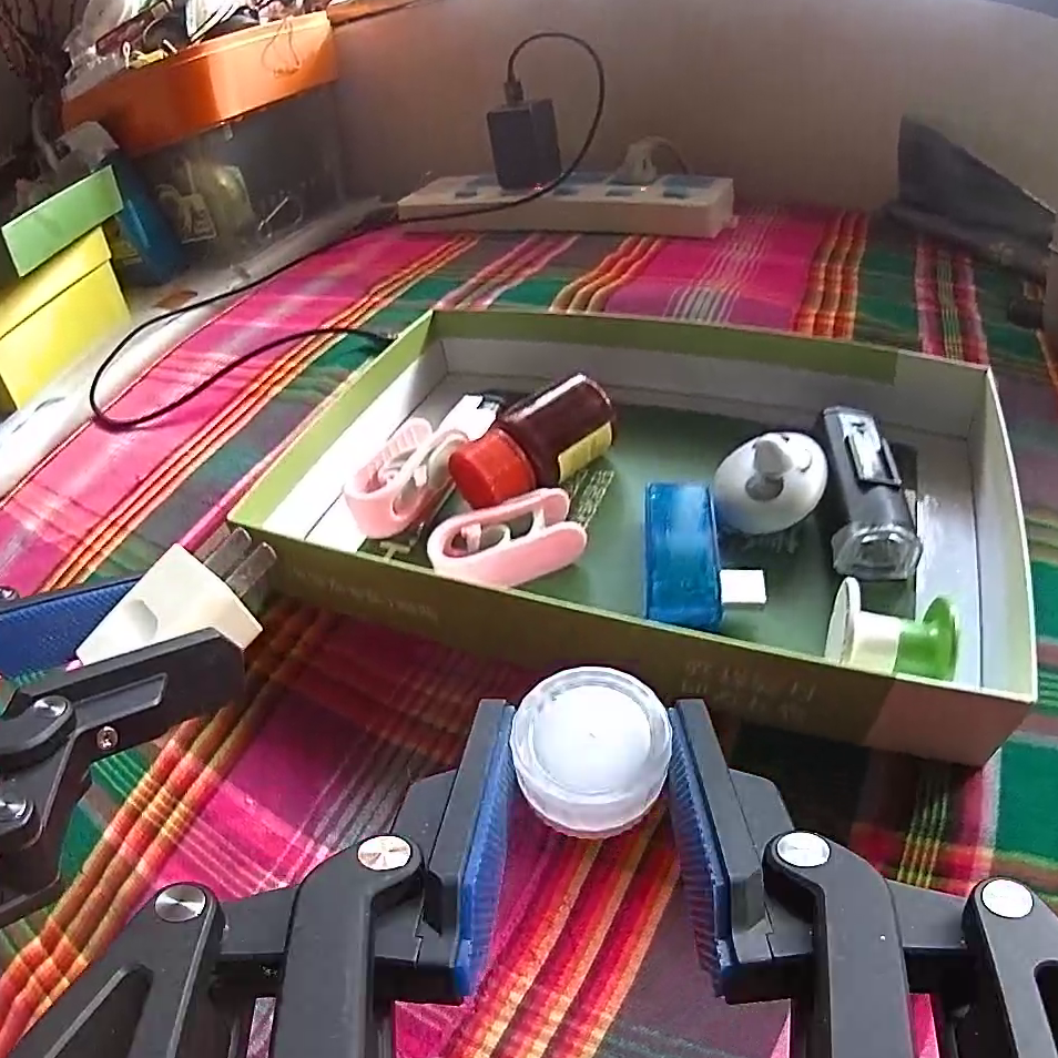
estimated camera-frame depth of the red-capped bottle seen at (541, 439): 22.4 cm
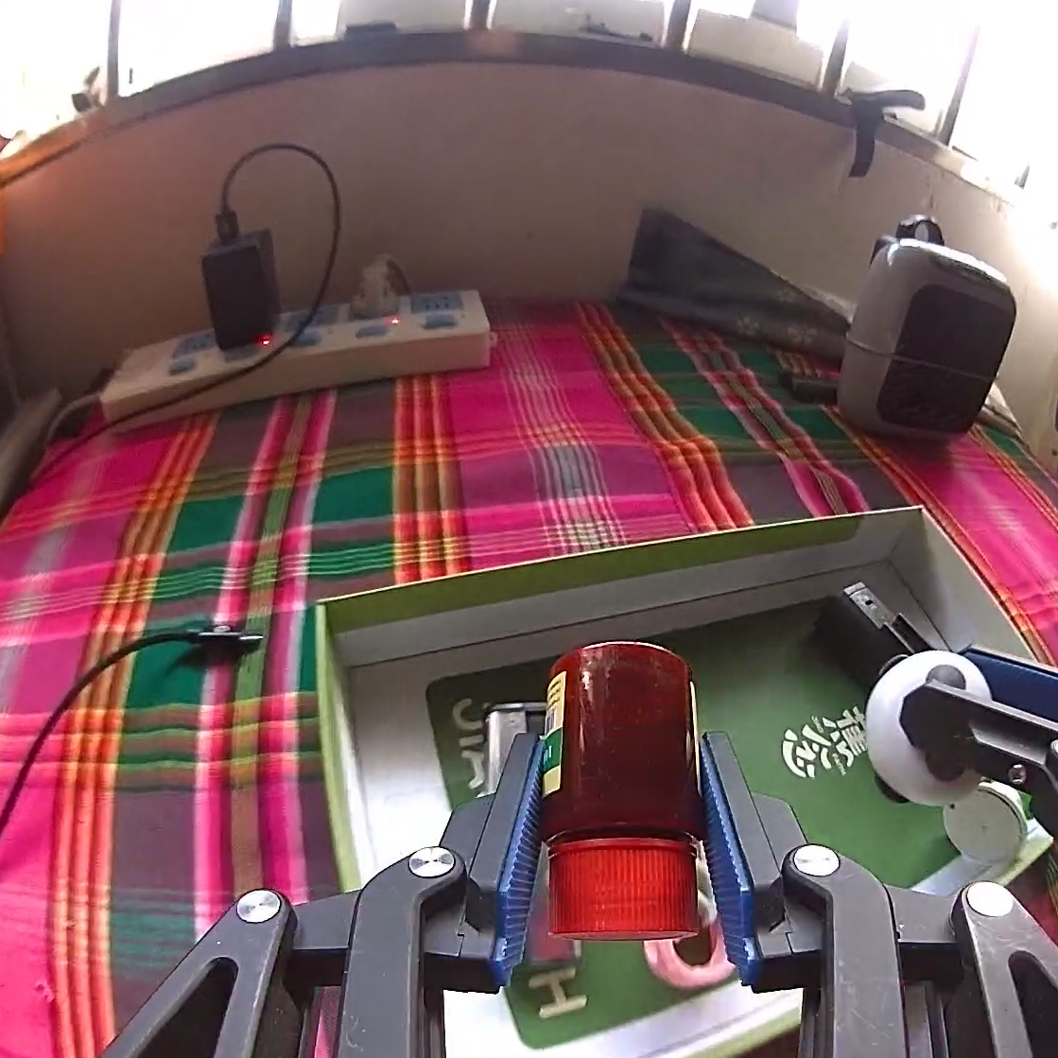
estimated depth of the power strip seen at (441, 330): 30.2 cm
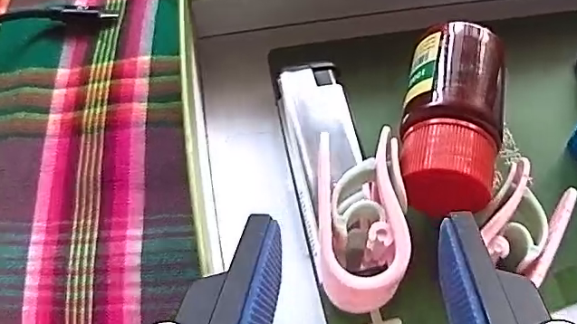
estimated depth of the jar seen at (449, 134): 15.0 cm
